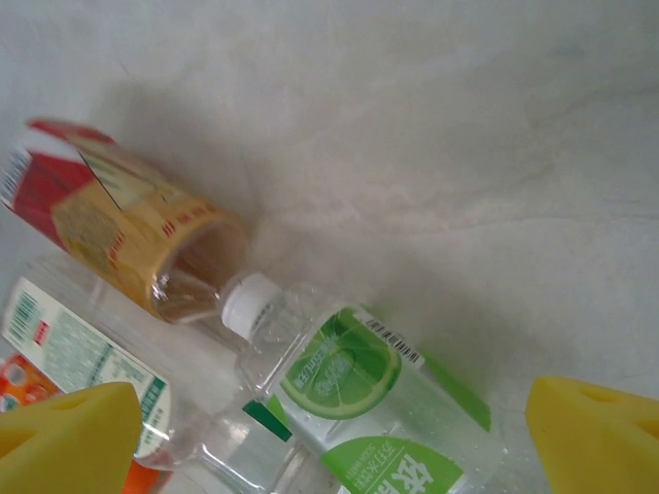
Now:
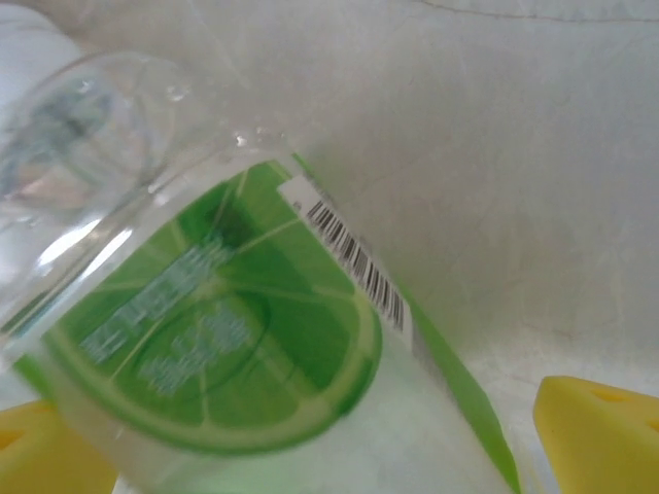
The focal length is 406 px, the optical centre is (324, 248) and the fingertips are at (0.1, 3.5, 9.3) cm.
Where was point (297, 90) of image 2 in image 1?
[357, 277]
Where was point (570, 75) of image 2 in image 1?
[476, 247]
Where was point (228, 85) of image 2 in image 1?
[329, 282]
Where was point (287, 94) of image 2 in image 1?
[354, 279]
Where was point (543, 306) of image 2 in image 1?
[510, 361]
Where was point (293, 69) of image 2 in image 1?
[354, 269]
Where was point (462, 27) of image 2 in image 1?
[423, 238]
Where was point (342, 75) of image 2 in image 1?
[376, 268]
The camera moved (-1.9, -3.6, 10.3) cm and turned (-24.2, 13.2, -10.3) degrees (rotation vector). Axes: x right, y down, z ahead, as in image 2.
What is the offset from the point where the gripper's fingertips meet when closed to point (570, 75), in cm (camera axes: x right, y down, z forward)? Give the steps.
Same point in image 1: (476, 247)
Lens distortion: small
Corrected for the turn = (476, 247) rotated by (24.2, -13.2, 10.3) degrees = (397, 91)
Shift in x = 397 - 570 = -173 px
Pixels from centre = 397 - 324 = 73 px
Depth = (focal length * move right - pixels from centre * move ahead) / shift = (406 * (-1.9) - 73 * 10.3) / (-173) = (-771.4 - 751.9) / (-173) = -1523.3 / (-173) = 8.8 cm
Right of the camera = (x - centre x) * depth / focal length = (570 - 324) * 8.8 / 406 = 5.3 cm
Down from the camera = (y - centre y) * depth / focal length = (75 - 248) * 8.8 / 406 = -3.7 cm
From the fingertips = (right, down, depth) - fingertips = (5.3, -3.7, 8.8) - (0.1, 3.5, 9.3) = (5.2, -7.2, -0.5) cm
Between the fingers? no
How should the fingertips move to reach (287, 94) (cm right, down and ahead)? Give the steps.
Same point in image 1: (354, 279)
Lens distortion: small, but the parallax is too slight for a reliable depth
Estimated depth: about 9.7 cm
Right of the camera = (x - centre x) * depth / focal length = (287 - 324) * 9.7 / 406 = -0.9 cm
Down from the camera = (y - centre y) * depth / focal length = (94 - 248) * 9.7 / 406 = -3.7 cm
From the fingertips = (right, down, depth) - fingertips = (-0.9, -3.7, 9.7) - (0.1, 3.5, 9.3) = (-1.0, -7.2, 0.4) cm
Between the fingers? no
